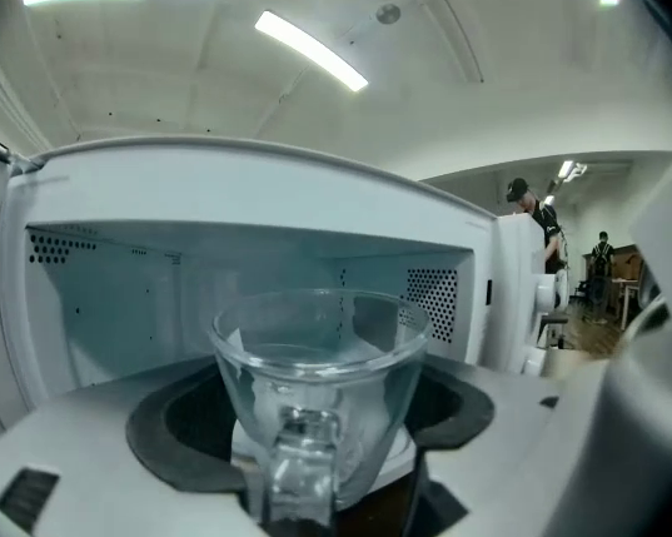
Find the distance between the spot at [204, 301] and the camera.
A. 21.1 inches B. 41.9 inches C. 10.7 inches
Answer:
C
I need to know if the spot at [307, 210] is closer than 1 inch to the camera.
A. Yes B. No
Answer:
B
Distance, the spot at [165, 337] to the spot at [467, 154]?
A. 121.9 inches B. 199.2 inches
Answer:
A
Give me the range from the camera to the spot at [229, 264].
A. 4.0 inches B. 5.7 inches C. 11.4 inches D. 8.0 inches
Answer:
C
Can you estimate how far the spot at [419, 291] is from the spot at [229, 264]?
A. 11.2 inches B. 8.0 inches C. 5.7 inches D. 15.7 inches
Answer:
A
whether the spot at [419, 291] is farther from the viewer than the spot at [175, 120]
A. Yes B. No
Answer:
B
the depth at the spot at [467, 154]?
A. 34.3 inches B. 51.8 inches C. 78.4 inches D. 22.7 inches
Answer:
C
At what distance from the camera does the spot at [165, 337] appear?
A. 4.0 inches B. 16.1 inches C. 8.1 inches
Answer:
C
